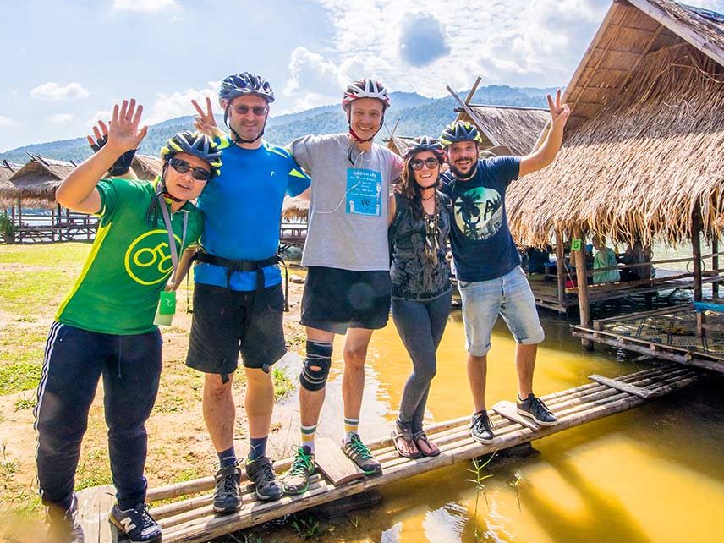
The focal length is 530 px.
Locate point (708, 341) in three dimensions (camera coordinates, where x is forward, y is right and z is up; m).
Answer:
(6.26, 4.23, -0.85)

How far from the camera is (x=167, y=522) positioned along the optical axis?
2.94 metres

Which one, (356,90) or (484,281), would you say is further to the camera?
(484,281)

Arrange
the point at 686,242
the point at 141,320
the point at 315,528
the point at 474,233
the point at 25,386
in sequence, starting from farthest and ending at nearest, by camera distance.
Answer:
the point at 686,242
the point at 25,386
the point at 474,233
the point at 315,528
the point at 141,320

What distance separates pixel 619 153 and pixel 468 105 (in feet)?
23.9

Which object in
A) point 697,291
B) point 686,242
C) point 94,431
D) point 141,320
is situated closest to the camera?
point 141,320

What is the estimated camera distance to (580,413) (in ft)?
14.6

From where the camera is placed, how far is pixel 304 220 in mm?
28115

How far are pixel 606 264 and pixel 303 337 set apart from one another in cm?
679

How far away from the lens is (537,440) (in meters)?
4.49

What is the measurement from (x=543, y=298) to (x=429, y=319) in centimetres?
758

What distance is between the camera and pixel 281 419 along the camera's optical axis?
16.1 feet

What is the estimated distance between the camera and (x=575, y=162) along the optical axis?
7.43m

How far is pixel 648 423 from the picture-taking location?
487cm

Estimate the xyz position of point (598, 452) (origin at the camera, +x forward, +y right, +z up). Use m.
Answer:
(4.33, 1.98, -1.51)

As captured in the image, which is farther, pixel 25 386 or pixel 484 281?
pixel 25 386

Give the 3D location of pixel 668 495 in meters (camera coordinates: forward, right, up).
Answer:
(3.71, 2.21, -1.61)

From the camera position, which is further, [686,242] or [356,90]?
[686,242]

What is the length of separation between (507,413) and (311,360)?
2.00 meters

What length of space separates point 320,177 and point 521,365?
223cm

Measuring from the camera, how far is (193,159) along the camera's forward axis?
2623 millimetres

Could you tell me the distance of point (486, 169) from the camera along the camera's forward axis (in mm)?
3818

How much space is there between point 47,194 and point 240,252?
24.4m
